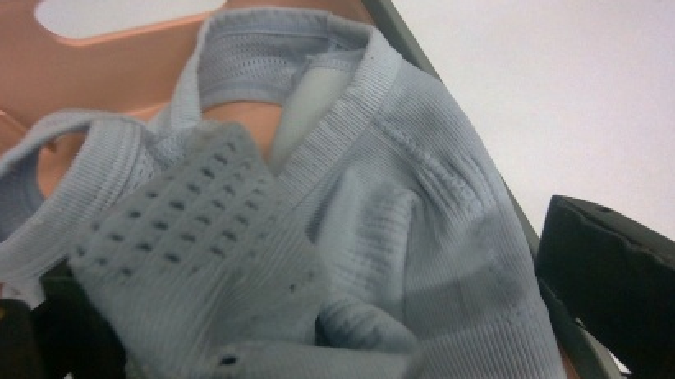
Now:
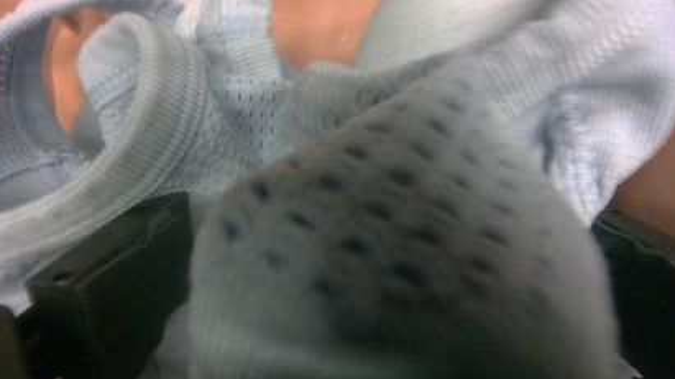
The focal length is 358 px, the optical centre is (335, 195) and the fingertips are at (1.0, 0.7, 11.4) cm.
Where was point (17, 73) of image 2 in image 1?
[23, 180]
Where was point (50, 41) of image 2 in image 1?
[38, 160]
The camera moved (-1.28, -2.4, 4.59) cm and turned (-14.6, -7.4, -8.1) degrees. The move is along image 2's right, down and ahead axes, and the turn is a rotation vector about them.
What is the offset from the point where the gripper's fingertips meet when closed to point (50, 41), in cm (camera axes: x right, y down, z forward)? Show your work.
In image 1: (38, 160)
Lens distortion: small
Without the rotation = (38, 160) rotated by (14.6, 7.4, 8.1) degrees = (105, 33)
Shift in x = 105 − 50 = 55 px
Pixels from centre = 105 − 335 = -230 px
Depth = (focal length × move right − pixels from centre × move ahead) / shift = (358 × (-1.28) − (-230) × 4.59) / 55 = (-458.24 − (-1055.7)) / 55 = 597.46 / 55 = 10.9 cm
Right of the camera = (x − centre x) × depth / focal length = (50 − 335) × 10.9 / 358 = -8.7 cm
Down from the camera = (y − centre y) × depth / focal length = (41 − 195) × 10.9 / 358 = -4.7 cm
From the fingertips = (right, down, depth) − fingertips = (-8.7, -4.7, 10.9) − (1.0, 0.7, 11.4) = (-9.7, -5.4, -0.5) cm
Is that point where the fingertips would close? no
